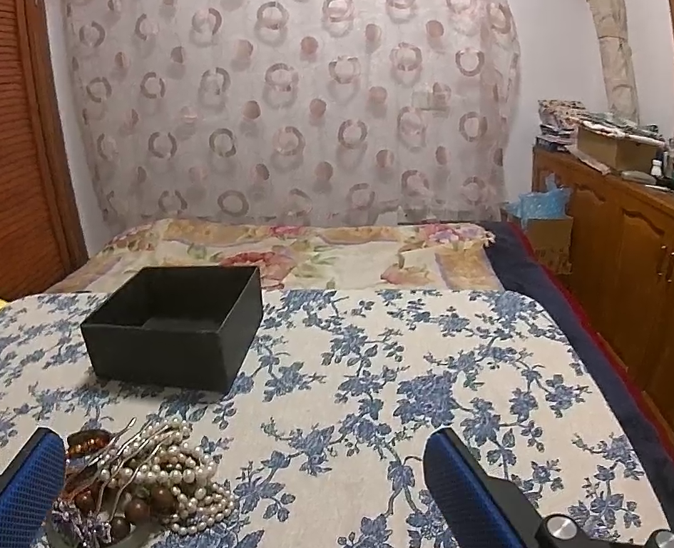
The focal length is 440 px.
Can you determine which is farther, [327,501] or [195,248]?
[195,248]

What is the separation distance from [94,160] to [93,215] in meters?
0.319

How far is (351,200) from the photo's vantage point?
2.245 meters

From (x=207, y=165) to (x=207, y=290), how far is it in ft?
6.184

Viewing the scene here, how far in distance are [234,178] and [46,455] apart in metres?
2.209

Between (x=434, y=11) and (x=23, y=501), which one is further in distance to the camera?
(x=434, y=11)

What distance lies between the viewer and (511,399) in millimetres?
316

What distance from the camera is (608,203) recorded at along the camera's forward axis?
1471 mm

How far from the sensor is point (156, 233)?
143.5 centimetres

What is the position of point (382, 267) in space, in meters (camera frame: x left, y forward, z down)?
(-0.132, 1.265, -0.020)

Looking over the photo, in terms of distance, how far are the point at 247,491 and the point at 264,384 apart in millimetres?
111

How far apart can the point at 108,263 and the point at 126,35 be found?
139.3 centimetres

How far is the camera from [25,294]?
1072mm

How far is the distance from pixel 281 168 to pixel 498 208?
3.775ft

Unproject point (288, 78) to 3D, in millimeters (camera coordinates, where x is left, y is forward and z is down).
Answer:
(199, 1998, -957)

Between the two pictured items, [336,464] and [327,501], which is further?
[336,464]

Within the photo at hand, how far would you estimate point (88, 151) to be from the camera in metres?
2.073

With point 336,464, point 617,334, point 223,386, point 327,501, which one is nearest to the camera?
point 327,501

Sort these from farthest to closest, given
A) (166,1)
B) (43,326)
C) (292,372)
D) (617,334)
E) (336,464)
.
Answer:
(166,1), (617,334), (43,326), (292,372), (336,464)

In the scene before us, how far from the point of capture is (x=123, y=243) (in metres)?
1.382

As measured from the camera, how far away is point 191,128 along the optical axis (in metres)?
2.067

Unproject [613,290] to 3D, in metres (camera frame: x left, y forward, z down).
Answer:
(-1.075, 1.448, 0.036)

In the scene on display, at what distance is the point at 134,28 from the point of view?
6.008 feet
